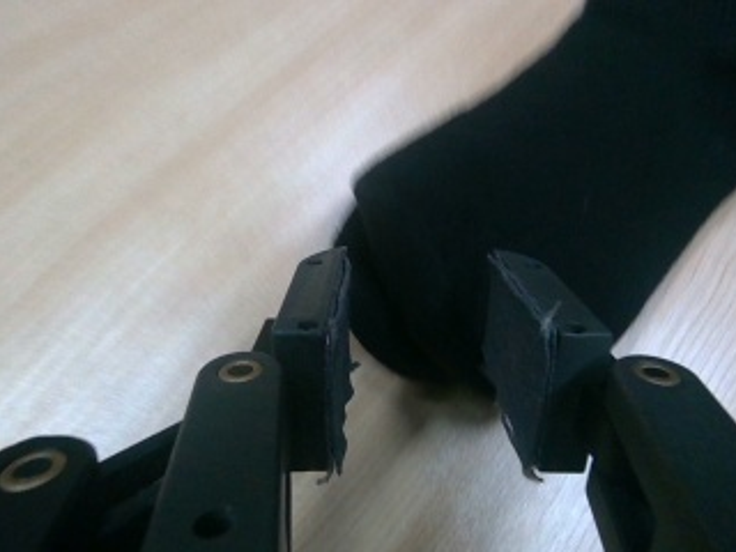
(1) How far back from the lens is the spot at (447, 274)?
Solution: 129 mm
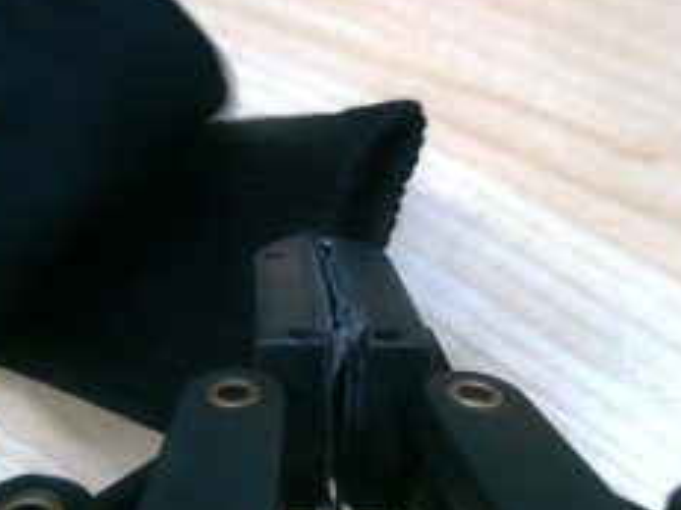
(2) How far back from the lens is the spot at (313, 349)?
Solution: 75 mm
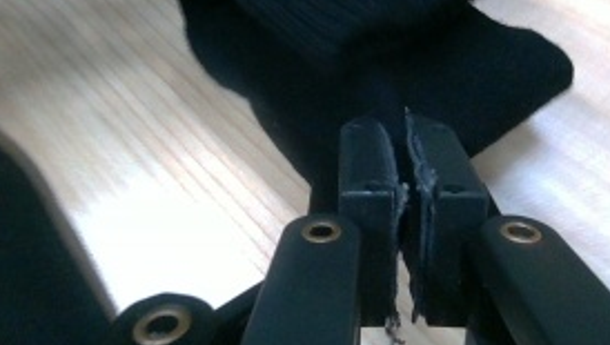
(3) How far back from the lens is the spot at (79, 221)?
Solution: 159 mm
